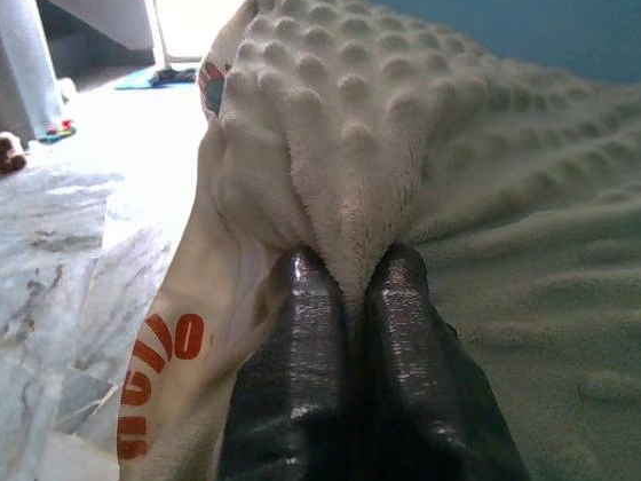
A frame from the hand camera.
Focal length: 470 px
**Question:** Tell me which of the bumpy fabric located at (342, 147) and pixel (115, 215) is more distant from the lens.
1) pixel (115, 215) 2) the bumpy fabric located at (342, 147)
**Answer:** 1)

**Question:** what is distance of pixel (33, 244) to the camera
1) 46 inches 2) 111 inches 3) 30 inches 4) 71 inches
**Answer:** 1)

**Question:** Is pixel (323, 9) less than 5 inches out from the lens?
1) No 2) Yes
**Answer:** 1)

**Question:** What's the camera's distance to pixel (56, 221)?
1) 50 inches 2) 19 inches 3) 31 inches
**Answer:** 1)

